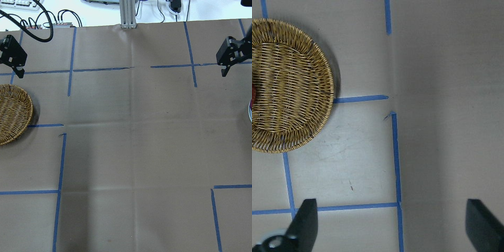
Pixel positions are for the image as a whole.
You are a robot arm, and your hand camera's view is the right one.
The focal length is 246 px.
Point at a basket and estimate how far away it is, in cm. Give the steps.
Location: (280, 78)
Opposite edges: (255, 19), (281, 152)
Span in the image = sqrt((281 - 255)^2 + (152 - 19)^2) = 136 px
True span: about 25.4 cm
Distance from the camera = focal length * true span / span in the image = 246 * 25.4 / 136 = 45.9 cm
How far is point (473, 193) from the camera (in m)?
0.538
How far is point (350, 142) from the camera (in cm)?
52.2
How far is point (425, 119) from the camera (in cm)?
50.9
